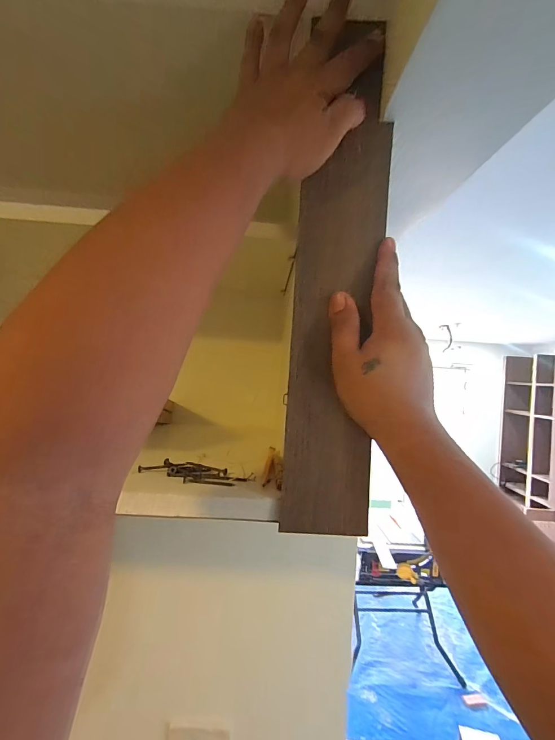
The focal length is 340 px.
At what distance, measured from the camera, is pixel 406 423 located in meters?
0.25

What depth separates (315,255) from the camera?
0.974 feet

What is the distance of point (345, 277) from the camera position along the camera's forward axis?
0.978ft

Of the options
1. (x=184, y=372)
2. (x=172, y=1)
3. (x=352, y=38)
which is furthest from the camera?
(x=172, y=1)

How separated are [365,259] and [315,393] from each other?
0.12m

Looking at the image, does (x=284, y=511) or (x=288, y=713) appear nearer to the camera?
(x=284, y=511)

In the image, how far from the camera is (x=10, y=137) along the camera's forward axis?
0.73 meters

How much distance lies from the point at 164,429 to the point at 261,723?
67.5 cm

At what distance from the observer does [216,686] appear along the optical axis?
0.76m

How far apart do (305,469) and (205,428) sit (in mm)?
399

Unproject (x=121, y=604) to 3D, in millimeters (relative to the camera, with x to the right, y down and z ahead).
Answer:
(-338, 507, 746)

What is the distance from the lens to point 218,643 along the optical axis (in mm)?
791

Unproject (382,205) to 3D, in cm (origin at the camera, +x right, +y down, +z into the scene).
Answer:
(9.2, -14.3, 30.0)

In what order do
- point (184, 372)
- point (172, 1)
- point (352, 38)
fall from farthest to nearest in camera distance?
point (172, 1) > point (184, 372) > point (352, 38)

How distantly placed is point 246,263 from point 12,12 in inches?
26.52

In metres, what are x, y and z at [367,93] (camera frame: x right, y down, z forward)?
(0.077, -0.236, 0.294)

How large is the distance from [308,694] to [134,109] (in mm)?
1450

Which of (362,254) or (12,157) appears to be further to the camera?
(12,157)

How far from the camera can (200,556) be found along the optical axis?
836mm

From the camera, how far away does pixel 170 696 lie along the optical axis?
72.8 cm

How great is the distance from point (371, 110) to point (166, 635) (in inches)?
39.25

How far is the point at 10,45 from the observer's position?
0.68 meters

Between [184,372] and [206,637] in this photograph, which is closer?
[184,372]
